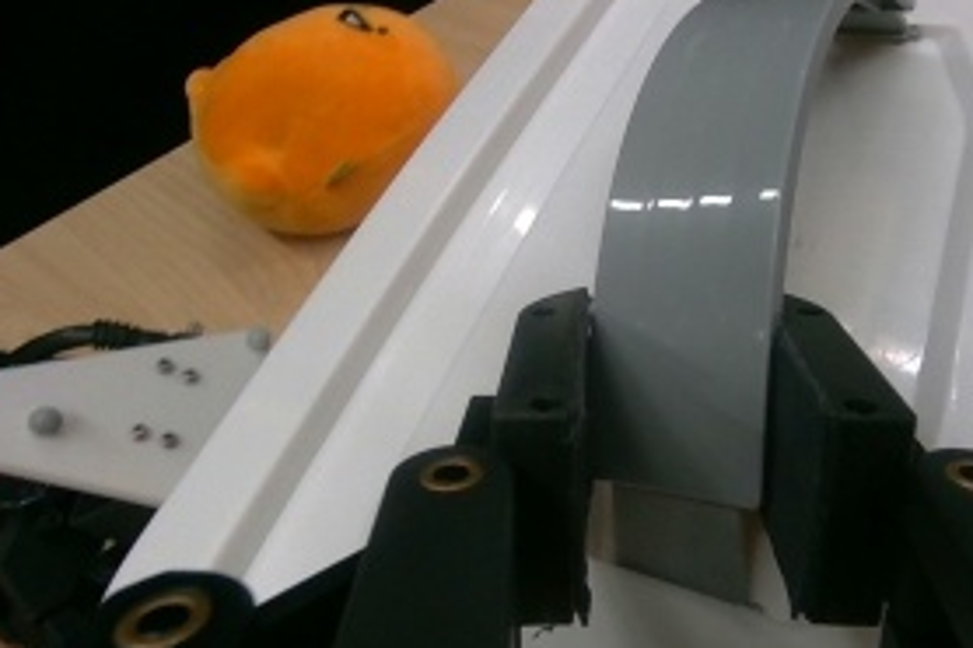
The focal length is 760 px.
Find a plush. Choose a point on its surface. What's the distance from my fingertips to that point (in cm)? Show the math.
Where the fingertips would meet: at (654, 366), depth ≈ 11.2 cm
Plush: at (320, 103), depth ≈ 37.6 cm
Ahead = object depth - fingertip depth = 37.6 - 11.2 = 26.4 cm
Right of the fingertips ≈ -14.4 cm
Down from the fingertips ≈ -11.5 cm
Straight-line distance = √(ahead² + right² + down²) = √(26.4² + (-14.4)² + (-11.5)²) = 32.2 cm
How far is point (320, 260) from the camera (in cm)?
41.7
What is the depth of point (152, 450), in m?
0.190
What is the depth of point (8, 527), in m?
0.189
